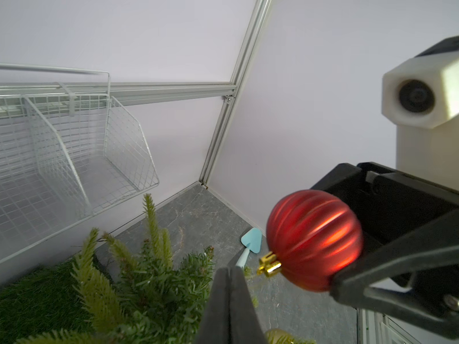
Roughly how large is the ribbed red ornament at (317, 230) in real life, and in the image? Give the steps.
Real size ≈ 5.0 cm
Opposite edges: (281, 270), (343, 202)
Apparent size = √((343 − 281)² + (270 − 202)²) = 92 px
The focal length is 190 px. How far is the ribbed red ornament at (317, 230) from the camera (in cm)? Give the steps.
Depth = focal length × real size / apparent size = 190 × 5.0 / 92 = 10.3 cm
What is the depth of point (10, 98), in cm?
24.3
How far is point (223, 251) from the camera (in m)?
0.627
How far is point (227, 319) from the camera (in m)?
0.065
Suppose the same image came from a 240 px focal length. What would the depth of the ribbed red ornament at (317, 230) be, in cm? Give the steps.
Depth = focal length × real size / apparent size = 240 × 5.0 / 92 = 13.0 cm
